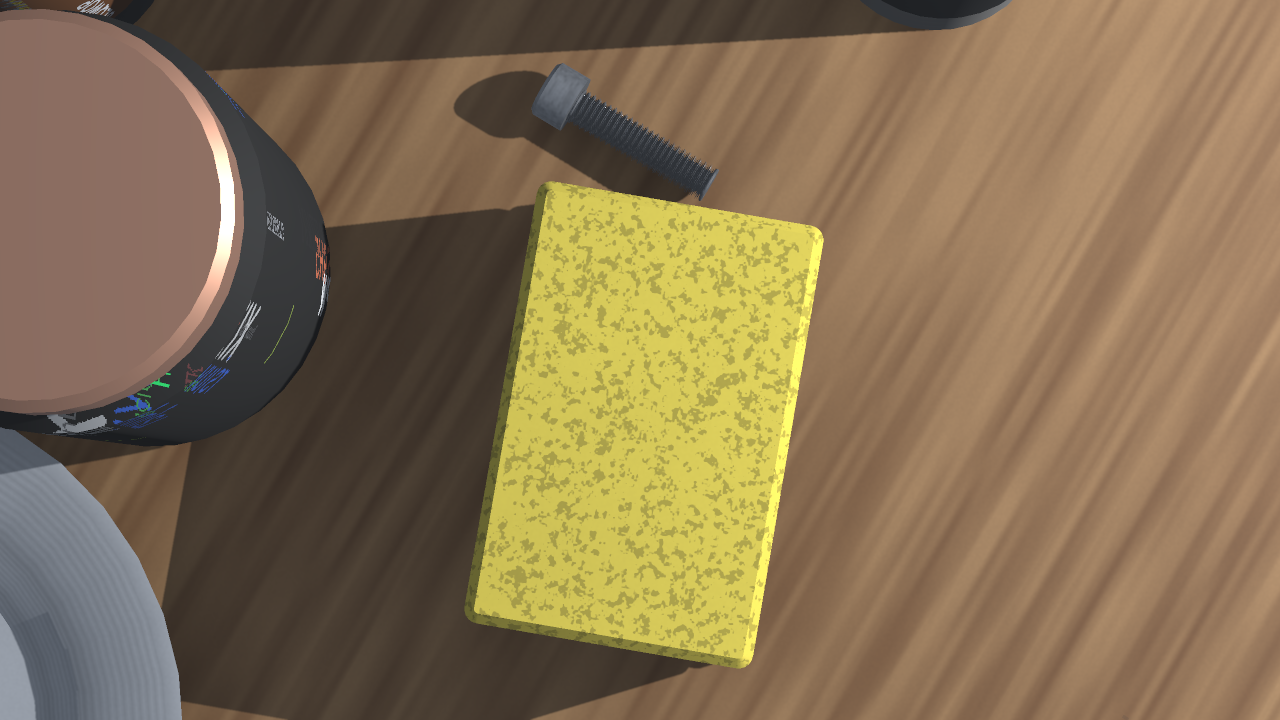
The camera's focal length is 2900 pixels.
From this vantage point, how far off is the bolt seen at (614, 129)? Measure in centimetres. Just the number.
60.1

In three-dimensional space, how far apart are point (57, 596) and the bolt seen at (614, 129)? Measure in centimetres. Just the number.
14.9

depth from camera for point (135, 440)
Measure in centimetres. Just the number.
55.6

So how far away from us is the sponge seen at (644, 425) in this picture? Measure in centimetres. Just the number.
56.6

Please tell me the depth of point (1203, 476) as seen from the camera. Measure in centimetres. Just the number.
60.6

